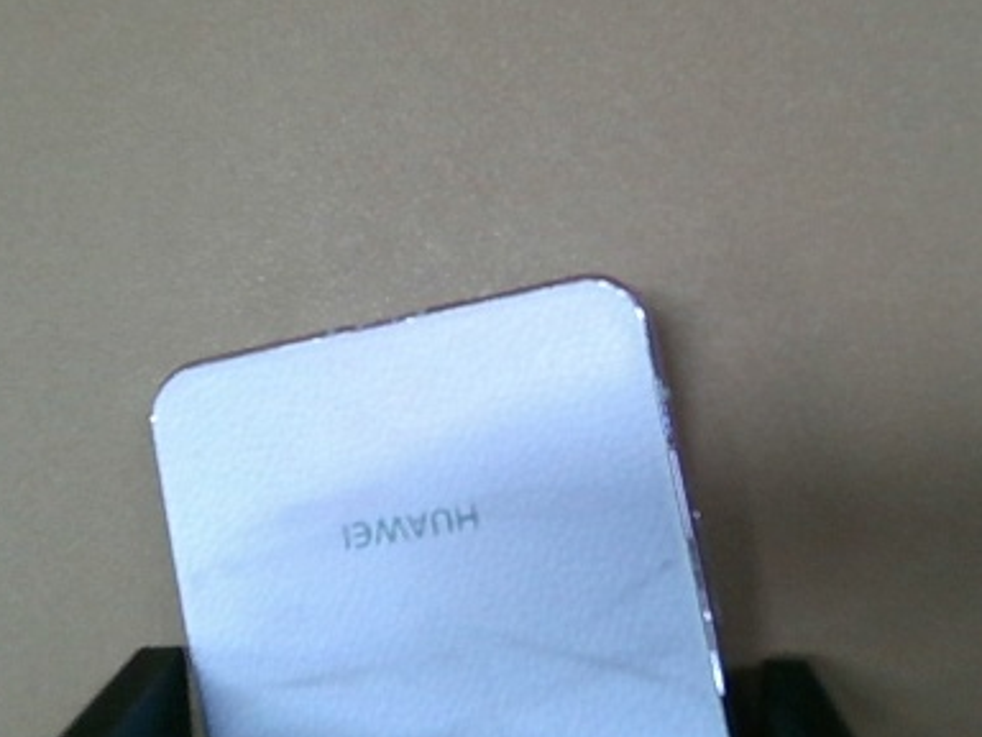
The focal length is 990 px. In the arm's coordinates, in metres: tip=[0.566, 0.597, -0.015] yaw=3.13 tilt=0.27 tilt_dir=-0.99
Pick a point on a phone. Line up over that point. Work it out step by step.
Phone: at (453, 638)
Where the gripper would land: (481, 681)
Error right in the image: about 0.003 m
Error up in the image: about 0.013 m
Image right, in the arm's axes = (cos(yaw), sin(yaw)) = (cos(3.13), sin(3.13)) = (-1.000, 0.012)
Image up, in the arm's axes = (-sin(yaw), cos(yaw)) = (-0.012, -1.000)
Move = error right * image right + error up * image up = 0.003 * (-1.000, 0.012) + 0.013 * (-0.012, -1.000) = (-0.003, -0.013) m
New position = tip + move = (0.566, 0.597) + (-0.003, -0.013) = (0.563, 0.584) m
Distance to move = sqrt((-0.003)^2 + (-0.013)^2) = 0.013 m
Lined up to begin with (within 0.02 m)? 0.013 < 0.02, so yes
